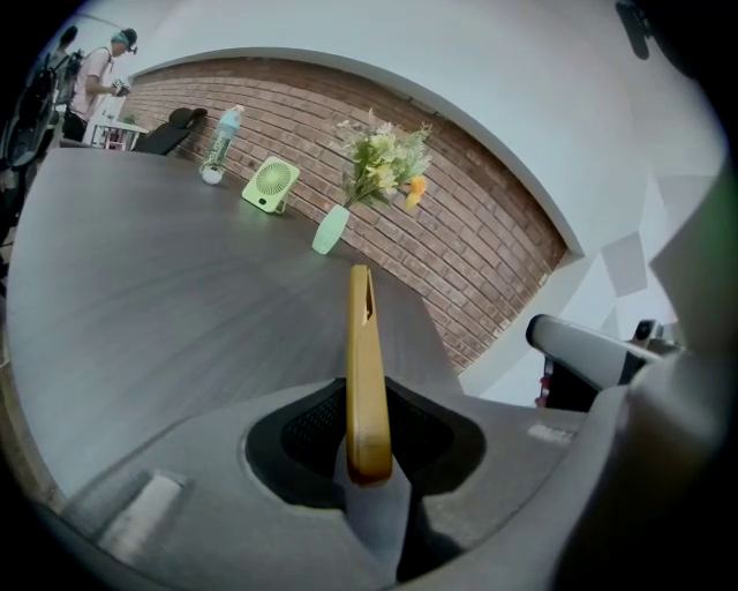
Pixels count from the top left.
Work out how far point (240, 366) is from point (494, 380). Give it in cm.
96.9
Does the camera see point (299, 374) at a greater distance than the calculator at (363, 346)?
Yes.
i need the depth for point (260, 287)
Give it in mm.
202
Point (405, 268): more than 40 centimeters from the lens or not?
Yes.
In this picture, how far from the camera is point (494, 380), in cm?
67.2
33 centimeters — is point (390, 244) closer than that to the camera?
No.
